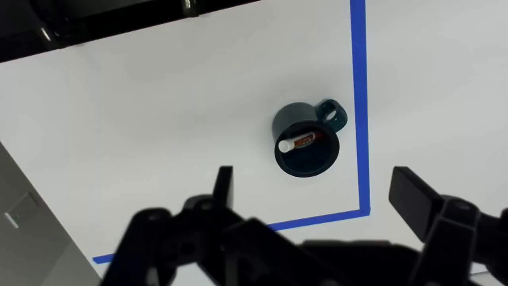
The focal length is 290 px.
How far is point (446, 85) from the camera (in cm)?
52.0
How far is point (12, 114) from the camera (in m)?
0.50
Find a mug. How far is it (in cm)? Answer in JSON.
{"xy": [306, 124], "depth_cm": 44.0}
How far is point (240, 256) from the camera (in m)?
0.09
